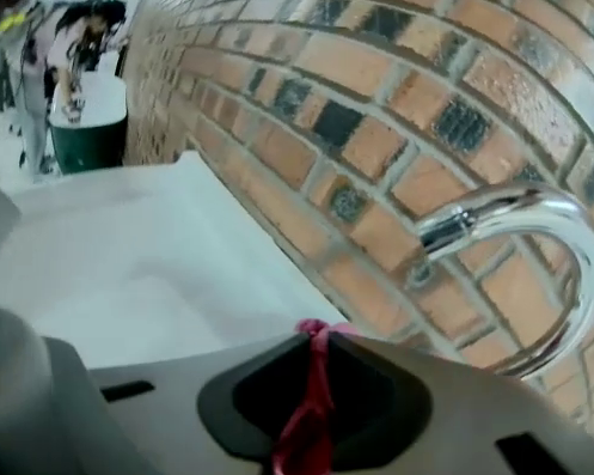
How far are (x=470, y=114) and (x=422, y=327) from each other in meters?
0.21

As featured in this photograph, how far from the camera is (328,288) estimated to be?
0.22 metres

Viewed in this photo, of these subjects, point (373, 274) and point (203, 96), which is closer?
point (373, 274)

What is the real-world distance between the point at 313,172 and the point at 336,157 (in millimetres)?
31

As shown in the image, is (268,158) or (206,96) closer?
(268,158)

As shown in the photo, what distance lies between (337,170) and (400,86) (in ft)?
0.33

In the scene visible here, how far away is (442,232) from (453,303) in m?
0.13

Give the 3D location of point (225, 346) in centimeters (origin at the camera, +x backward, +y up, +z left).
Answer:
(-18.5, -12.4, 8.5)

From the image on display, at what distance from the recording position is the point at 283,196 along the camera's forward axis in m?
0.23

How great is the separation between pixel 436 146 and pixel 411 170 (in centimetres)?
3.0

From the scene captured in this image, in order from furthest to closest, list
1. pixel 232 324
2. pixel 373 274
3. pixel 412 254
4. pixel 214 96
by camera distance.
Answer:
1. pixel 214 96
2. pixel 232 324
3. pixel 373 274
4. pixel 412 254

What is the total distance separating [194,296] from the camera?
0.694ft

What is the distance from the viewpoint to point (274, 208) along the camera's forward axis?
24.1cm

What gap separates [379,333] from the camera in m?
0.19

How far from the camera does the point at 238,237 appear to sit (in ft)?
0.86

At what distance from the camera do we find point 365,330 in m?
0.20

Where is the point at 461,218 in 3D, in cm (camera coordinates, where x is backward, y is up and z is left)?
(-5.5, 0.8, -6.6)

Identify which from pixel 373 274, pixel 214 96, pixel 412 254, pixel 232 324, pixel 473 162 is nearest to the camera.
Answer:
pixel 473 162

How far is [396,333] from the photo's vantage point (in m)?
0.18

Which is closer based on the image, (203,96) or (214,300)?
(214,300)

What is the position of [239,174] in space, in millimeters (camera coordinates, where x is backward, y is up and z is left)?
(-267, 97, 89)

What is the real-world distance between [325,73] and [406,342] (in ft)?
1.04

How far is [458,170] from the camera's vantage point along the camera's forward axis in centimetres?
10.8
